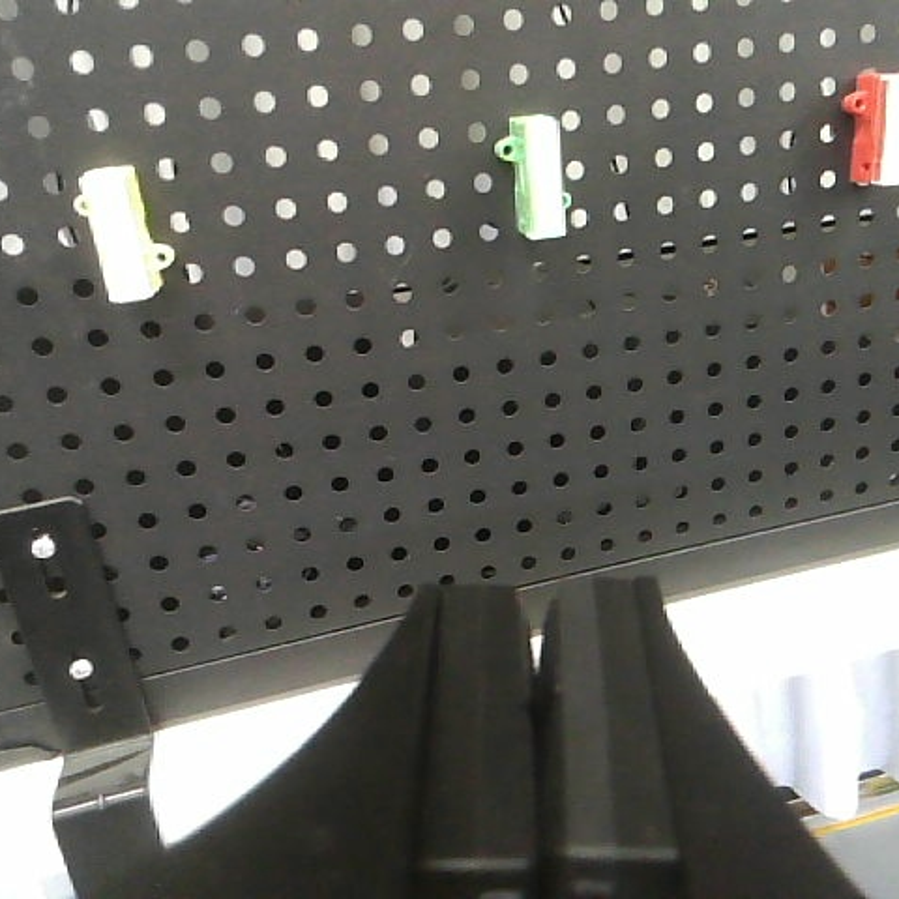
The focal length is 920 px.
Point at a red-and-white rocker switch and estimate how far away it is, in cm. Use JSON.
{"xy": [881, 126], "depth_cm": 31.7}
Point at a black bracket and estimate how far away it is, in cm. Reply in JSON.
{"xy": [62, 637], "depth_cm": 30.7}
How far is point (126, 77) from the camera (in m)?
0.268
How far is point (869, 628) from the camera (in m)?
0.371
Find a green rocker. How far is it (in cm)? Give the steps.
Location: (538, 173)
Edges: (524, 114), (540, 241)
Span in the image = √((540 - 524)² + (241 - 114)²) = 128 px
Actual span ≈ 3.9 cm
Distance = focal length × actual span / span in the image = 920 × 3.9 / 128 = 28.0 cm
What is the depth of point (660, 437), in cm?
34.6
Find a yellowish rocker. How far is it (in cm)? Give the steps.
Location: (122, 229)
Edges: (102, 169), (148, 298)
Span in the image = √((148 - 102)² + (298 - 169)²) = 137 px
Actual span ≈ 3.8 cm
Distance = focal length × actual span / span in the image = 920 × 3.8 / 137 = 25.5 cm
